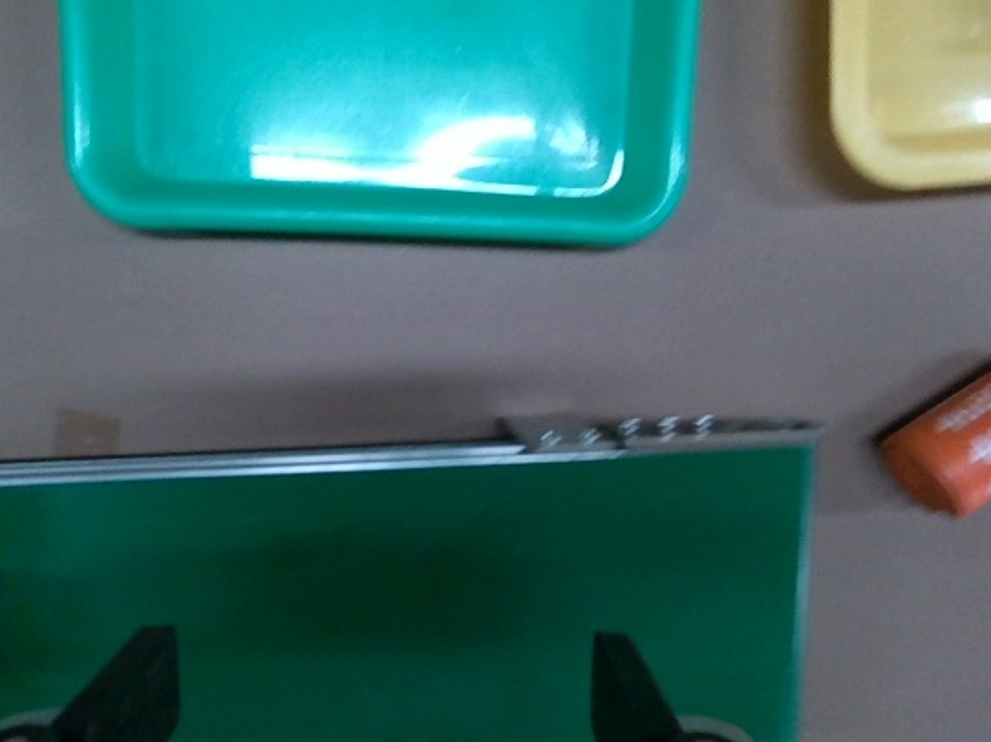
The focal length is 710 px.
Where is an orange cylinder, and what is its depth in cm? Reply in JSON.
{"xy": [955, 457], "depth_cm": 30.8}
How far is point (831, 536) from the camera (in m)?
0.35
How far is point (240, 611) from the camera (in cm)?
26.4
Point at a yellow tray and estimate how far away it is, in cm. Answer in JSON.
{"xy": [922, 19], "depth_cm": 30.7}
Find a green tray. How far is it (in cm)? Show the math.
Position in the image: (452, 95)
Opposite edges: (64, 98), (690, 98)
Size in pixels = 690 - 64 = 626 px
True size ≈ 25.2 cm
Depth = focal length · true size / size in pixels = 710 · 25.2 / 626 = 28.6 cm
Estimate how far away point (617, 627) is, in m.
0.27
